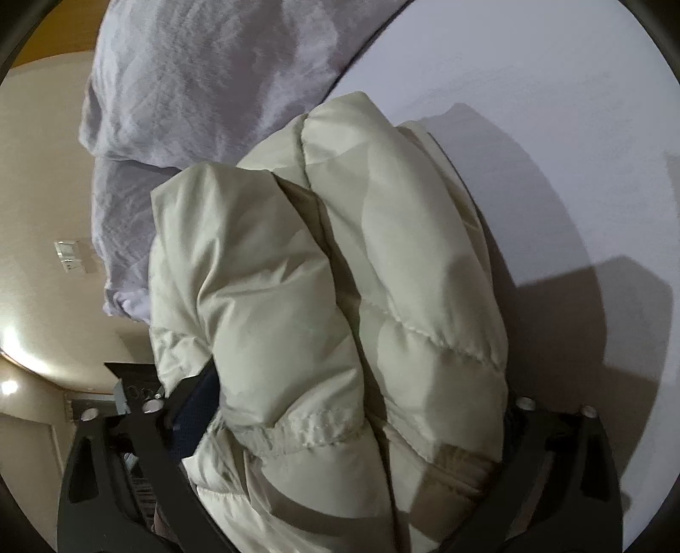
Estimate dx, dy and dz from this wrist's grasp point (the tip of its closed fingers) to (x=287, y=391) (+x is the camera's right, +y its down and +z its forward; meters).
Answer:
(-0.017, -0.003, -0.057)

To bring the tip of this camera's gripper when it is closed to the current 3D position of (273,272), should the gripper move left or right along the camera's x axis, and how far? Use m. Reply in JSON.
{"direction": "left", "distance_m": 0.022}

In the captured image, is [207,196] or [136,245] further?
[136,245]

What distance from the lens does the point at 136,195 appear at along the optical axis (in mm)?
331

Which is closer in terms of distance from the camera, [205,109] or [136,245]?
[205,109]

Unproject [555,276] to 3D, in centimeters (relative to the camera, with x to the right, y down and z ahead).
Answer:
(7.7, 0.0, 7.2)

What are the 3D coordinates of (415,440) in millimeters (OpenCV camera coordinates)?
(22, 48, 65)

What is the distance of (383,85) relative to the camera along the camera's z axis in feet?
0.488

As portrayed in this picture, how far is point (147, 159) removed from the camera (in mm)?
273

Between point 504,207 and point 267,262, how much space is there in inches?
3.63

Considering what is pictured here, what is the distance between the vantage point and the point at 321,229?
3.63 inches

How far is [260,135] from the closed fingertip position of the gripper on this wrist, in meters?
0.250

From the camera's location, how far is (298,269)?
0.265ft

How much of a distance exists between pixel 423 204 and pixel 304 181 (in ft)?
0.148

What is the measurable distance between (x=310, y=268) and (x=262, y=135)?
0.810ft

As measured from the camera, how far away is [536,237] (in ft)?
0.257

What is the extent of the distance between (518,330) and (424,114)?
0.391 feet

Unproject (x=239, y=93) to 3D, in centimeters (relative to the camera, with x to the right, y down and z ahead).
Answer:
(-10.1, -18.2, 20.0)

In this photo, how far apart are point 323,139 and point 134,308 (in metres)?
0.749

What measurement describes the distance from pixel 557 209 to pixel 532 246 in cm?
1.8

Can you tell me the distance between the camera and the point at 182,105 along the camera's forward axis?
19.3cm

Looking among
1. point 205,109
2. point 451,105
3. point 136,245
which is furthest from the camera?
point 136,245

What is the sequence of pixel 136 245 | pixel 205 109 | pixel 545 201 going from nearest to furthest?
pixel 545 201
pixel 205 109
pixel 136 245

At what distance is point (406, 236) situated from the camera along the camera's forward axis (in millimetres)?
69

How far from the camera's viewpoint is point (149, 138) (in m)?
0.226

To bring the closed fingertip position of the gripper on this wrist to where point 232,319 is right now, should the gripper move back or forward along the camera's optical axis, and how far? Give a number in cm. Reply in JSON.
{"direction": "back", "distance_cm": 5.2}

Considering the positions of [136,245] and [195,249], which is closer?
[195,249]
